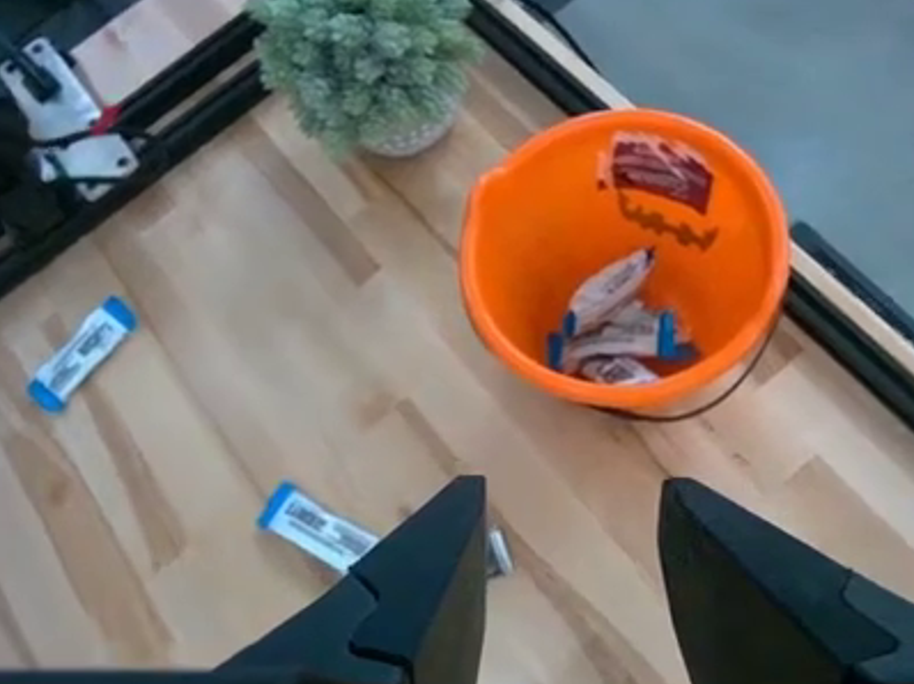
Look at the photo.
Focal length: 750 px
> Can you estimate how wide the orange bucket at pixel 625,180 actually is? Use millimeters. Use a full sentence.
The real-world width of the orange bucket at pixel 625,180 is close to 166mm.
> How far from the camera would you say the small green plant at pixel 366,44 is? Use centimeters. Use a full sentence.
Measured from the camera, the small green plant at pixel 366,44 is 48.0cm away.
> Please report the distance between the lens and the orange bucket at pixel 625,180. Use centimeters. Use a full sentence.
The z-distance from the camera to the orange bucket at pixel 625,180 is 45.2cm.
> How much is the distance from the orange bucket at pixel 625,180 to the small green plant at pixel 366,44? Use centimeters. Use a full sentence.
In the real scene, the orange bucket at pixel 625,180 and the small green plant at pixel 366,44 are separated by 19.1cm, point to point.
